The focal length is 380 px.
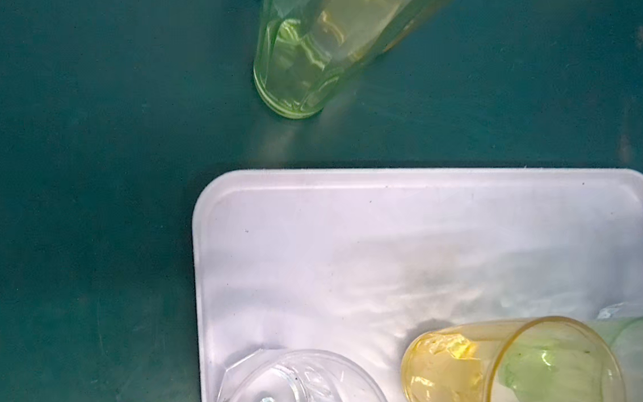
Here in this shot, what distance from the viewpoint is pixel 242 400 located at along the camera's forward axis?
22.4cm

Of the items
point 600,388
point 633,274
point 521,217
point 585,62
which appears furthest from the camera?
point 585,62

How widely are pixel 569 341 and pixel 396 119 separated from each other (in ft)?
0.574

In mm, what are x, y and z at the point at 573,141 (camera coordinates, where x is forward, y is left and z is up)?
(374, -202, 41)

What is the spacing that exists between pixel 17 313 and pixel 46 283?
2.3 cm

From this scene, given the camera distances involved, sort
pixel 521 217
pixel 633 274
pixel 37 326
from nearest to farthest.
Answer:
1. pixel 37 326
2. pixel 521 217
3. pixel 633 274

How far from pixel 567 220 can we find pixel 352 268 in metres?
0.191

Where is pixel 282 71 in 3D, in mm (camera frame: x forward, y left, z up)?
(237, 25, 68)

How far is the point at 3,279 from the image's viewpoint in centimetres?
19.2

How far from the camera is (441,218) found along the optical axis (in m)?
0.308

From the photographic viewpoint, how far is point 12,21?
23.0 cm

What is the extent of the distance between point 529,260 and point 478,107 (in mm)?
119

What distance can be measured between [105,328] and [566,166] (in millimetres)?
376

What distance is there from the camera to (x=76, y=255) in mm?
211

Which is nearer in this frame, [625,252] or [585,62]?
[625,252]

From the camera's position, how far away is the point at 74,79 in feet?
0.773

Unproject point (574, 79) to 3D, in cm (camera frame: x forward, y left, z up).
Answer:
(38.8, -20.5, 8.9)

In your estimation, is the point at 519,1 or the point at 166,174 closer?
the point at 166,174

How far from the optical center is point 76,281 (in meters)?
0.207

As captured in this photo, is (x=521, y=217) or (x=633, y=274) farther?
(x=633, y=274)

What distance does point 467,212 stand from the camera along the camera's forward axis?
31.7 cm

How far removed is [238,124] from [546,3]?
0.950 ft

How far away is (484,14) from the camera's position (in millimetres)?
368
